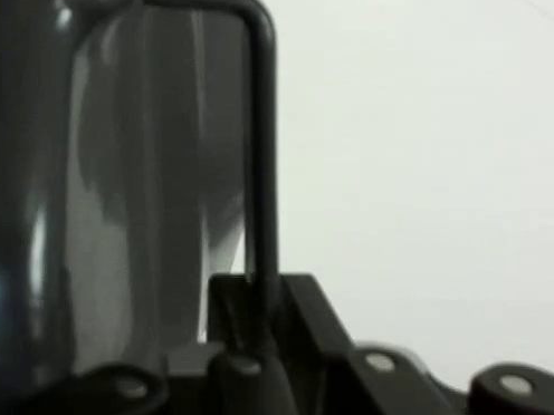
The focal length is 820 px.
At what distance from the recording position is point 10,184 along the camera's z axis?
0.12 metres

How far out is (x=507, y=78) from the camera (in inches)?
38.56

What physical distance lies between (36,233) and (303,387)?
0.06 meters

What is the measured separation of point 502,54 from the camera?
3.133 ft

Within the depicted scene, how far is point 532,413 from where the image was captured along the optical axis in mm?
123

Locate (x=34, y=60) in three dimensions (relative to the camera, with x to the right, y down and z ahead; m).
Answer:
(-0.037, -0.023, 0.122)

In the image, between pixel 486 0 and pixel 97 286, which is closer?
pixel 97 286

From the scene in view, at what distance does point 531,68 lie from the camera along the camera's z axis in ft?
3.12

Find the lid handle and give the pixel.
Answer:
(261, 147)

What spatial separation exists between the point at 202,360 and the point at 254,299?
0.02 m

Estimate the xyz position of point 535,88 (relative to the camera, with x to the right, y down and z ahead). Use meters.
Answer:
(0.273, -0.128, 0.970)

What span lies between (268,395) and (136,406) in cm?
2.0

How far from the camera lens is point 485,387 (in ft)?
0.42

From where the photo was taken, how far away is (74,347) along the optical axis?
12.6 cm

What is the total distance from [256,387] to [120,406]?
2.1 cm

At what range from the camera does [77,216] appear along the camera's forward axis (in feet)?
0.42
